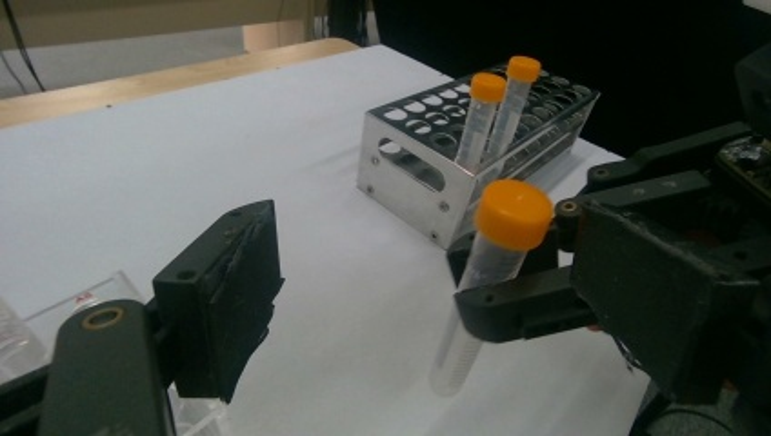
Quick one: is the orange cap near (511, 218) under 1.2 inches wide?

Yes.

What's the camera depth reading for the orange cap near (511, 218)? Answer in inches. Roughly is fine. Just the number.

4

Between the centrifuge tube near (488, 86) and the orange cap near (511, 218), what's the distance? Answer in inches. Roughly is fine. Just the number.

6

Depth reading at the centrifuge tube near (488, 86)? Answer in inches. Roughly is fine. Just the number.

9

